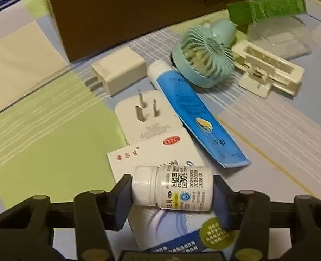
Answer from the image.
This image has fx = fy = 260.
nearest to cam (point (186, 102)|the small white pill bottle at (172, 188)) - the small white pill bottle at (172, 188)
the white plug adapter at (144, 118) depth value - 0.22 metres
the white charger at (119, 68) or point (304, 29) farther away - point (304, 29)
